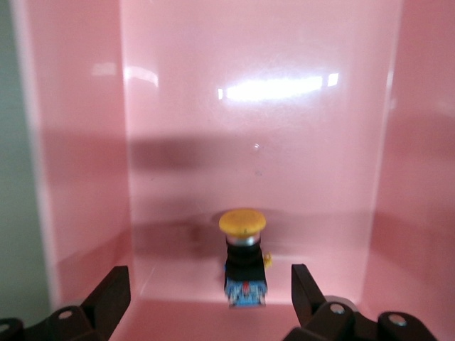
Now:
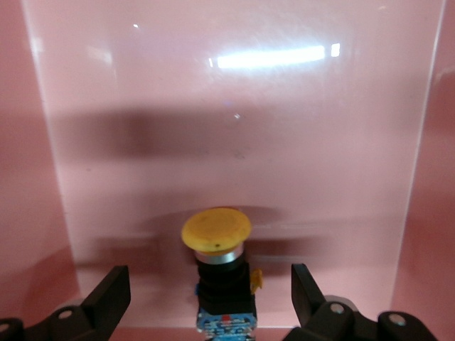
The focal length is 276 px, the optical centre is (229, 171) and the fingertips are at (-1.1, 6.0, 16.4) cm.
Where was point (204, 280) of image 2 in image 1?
[231, 257]
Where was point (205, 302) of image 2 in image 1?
[231, 274]
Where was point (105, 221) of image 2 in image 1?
[161, 215]
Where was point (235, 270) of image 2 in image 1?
[253, 252]
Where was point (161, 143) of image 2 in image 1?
[205, 162]
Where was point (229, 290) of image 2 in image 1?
[249, 266]
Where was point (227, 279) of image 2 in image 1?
[247, 257]
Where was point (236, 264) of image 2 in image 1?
[254, 247]
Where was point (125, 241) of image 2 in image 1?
[174, 230]
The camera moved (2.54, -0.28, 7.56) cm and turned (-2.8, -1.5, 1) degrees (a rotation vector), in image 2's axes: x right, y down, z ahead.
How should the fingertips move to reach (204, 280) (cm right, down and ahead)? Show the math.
Same point in image 1: (231, 257)
Lens distortion: small
Without the rotation = (231, 257) rotated by (2.8, 1.5, -1) degrees = (240, 242)
Shift in y = 242 − 280 = -38 px
Pixels from centre = 242 − 171 = 71 px
Depth = (focal length × move down − pixels from centre × move ahead) / shift = (276 × (-0.28) − 71 × 7.56) / (-38) = (-77.28 − 536.76) / (-38) = -614.04 / (-38) = 16.2 cm
Right of the camera = (x − centre x) × depth / focal length = (204 − 229) × 16.2 / 276 = -1.5 cm
Down from the camera = (y − centre y) × depth / focal length = (280 − 171) × 16.2 / 276 = 6.4 cm
Offset = (right, down, depth) − fingertips = (-1.5, 6.4, 16.2) − (-1.1, 6.0, 16.4) = (-0.4, 0.4, -0.2) cm
Between the fingers? yes
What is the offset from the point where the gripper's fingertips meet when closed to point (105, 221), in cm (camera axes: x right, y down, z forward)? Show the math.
Same point in image 1: (161, 215)
Lens distortion: small
Without the rotation = (161, 215) rotated by (2.8, 1.5, -1) degrees = (170, 202)
Shift in x = 170 − 105 = 65 px
Pixels from centre = 170 − 229 = -59 px
Depth = (focal length × move right − pixels from centre × move ahead) / shift = (276 × 2.54 − (-59) × 7.56) / 65 = (701.04 − (-446.04)) / 65 = 1147.08 / 65 = 17.6 cm
Right of the camera = (x − centre x) × depth / focal length = (105 − 229) × 17.6 / 276 = -7.9 cm
Down from the camera = (y − centre y) × depth / focal length = (221 − 171) × 17.6 / 276 = 3.2 cm
Offset = (right, down, depth) − fingertips = (-7.9, 3.2, 17.6) − (-1.1, 6.0, 16.4) = (-6.8, -2.8, 1.2) cm
Between the fingers? no
